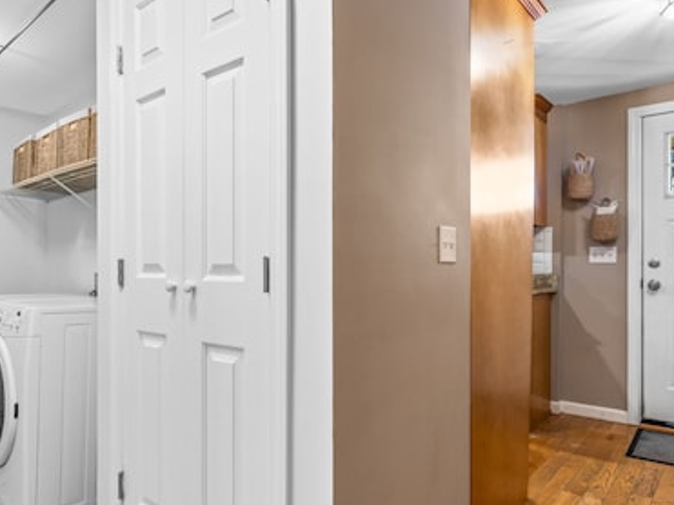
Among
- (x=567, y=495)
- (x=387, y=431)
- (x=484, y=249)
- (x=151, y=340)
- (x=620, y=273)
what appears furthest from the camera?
(x=620, y=273)

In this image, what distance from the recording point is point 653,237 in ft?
12.4

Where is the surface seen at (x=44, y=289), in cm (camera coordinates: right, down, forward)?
(-225, 29, 382)

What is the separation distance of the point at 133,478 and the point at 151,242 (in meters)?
0.82

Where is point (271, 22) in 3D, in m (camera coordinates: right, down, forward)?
(-0.17, -0.58, 1.36)

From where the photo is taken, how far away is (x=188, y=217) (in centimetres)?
158

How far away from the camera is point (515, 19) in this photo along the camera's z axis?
7.72 ft

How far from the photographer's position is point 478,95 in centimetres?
200

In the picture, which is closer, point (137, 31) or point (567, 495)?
point (137, 31)

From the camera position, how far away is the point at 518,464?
238 cm

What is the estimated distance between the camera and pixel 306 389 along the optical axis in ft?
4.22

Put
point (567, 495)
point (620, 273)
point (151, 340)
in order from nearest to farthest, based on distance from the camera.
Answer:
point (151, 340)
point (567, 495)
point (620, 273)

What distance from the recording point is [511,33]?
7.58 feet

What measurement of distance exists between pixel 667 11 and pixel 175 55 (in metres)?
2.26

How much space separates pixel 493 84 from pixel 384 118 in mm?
887

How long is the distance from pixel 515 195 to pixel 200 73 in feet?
4.68

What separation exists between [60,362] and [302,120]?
5.09 feet

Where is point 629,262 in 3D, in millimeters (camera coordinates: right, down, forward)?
(1967, 78, 3835)

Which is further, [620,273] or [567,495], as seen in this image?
[620,273]

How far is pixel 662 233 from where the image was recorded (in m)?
3.76

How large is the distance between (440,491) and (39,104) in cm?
361

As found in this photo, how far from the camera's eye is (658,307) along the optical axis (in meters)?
3.76

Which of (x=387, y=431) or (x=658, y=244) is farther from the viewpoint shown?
(x=658, y=244)
